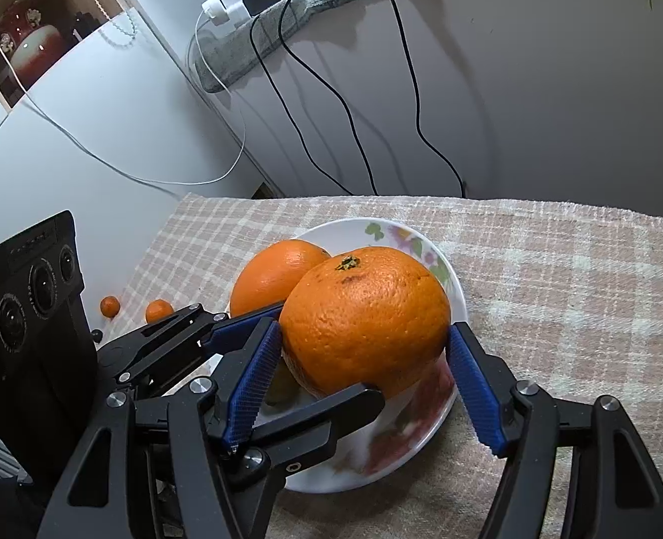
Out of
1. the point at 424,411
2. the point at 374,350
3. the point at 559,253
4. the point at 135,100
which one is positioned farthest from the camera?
the point at 135,100

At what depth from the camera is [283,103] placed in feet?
1.487

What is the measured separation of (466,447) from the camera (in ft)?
0.424

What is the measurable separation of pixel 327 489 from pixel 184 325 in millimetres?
115

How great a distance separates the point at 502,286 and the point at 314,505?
0.178 m

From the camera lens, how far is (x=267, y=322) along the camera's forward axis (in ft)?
0.377

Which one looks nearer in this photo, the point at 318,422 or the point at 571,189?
the point at 318,422

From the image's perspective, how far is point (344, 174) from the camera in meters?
0.547

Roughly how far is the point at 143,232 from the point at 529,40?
2.108ft

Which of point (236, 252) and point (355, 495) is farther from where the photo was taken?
point (236, 252)

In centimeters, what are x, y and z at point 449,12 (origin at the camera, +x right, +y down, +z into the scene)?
(11.4, -26.1, 21.3)

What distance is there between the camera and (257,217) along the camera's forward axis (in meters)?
0.347

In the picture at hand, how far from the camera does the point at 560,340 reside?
131 mm

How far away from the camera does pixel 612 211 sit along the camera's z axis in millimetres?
142

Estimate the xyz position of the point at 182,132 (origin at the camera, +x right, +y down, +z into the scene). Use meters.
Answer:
(-0.298, -0.260, 0.510)

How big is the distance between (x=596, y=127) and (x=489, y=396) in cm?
35.5

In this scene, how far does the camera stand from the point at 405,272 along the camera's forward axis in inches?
4.46

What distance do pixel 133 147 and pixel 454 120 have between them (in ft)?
1.741

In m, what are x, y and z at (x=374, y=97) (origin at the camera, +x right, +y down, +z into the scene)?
(0.055, -0.232, 0.367)

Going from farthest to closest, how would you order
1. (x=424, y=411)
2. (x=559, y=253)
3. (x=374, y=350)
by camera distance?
1. (x=559, y=253)
2. (x=424, y=411)
3. (x=374, y=350)

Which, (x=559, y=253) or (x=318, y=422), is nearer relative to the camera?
(x=318, y=422)

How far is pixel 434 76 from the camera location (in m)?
0.295

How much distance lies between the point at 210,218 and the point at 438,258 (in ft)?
1.149
